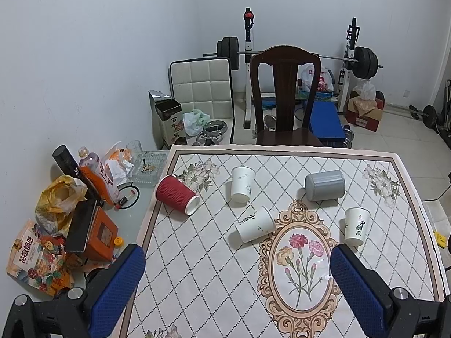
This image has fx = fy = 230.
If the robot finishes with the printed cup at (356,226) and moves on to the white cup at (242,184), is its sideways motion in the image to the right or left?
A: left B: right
A: left
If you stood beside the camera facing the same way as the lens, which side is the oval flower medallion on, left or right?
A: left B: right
B: right
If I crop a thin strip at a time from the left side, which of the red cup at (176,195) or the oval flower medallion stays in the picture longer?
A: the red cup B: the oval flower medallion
B: the oval flower medallion
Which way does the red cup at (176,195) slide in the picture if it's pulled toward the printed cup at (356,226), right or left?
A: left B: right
B: right
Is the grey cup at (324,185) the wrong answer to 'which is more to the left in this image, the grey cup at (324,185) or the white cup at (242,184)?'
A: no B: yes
B: yes
